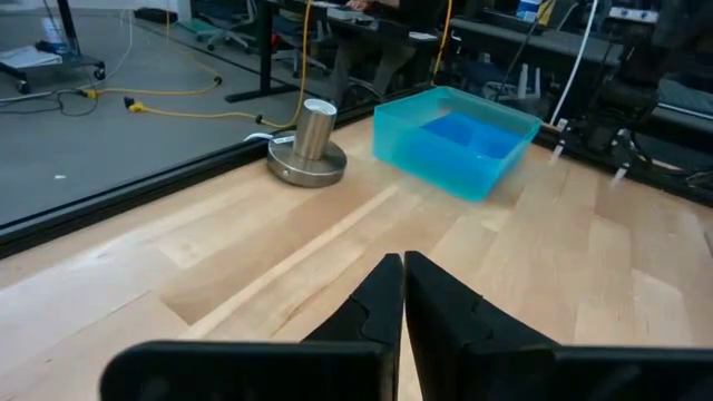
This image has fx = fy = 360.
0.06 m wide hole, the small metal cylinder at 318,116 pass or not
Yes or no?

yes

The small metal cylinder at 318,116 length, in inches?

2.7 in

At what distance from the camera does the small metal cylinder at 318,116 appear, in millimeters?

402 mm

